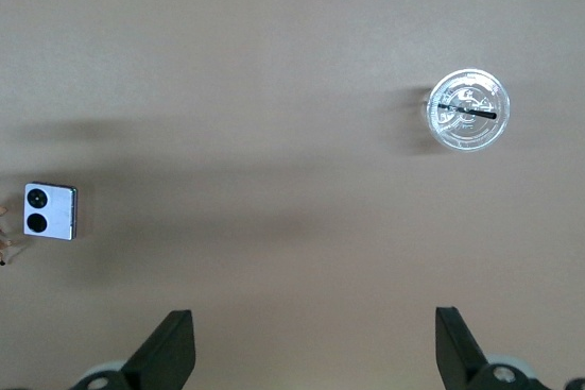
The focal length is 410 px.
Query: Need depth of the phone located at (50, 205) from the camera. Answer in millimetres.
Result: 644 mm
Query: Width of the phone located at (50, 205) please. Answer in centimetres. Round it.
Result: 8 cm
